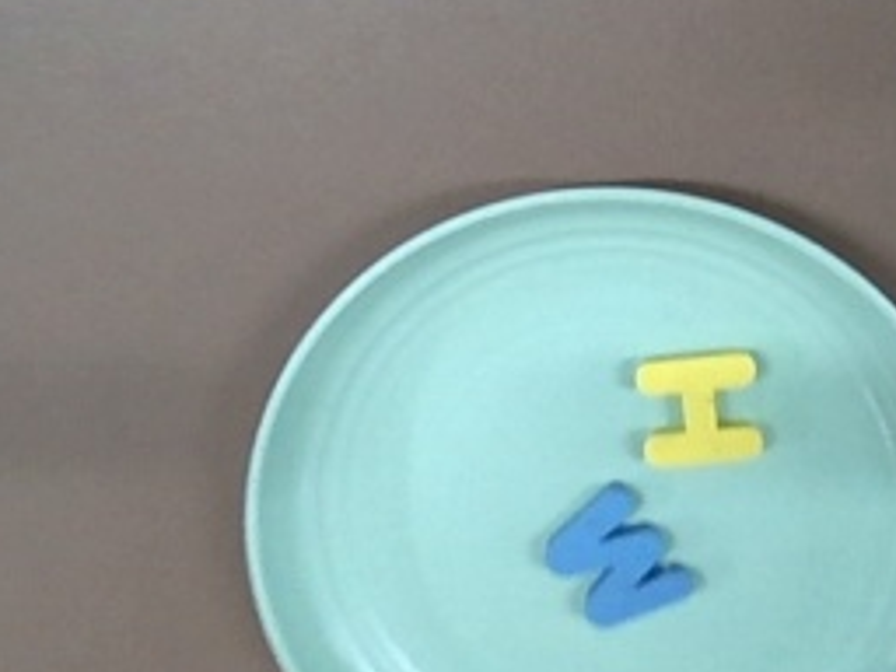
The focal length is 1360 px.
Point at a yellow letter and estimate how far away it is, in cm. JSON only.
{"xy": [701, 411], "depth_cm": 36.6}
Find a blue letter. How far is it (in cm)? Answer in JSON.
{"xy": [624, 554], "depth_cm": 38.2}
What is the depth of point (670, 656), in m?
0.395
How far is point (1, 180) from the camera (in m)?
0.368
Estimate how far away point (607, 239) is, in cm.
35.1
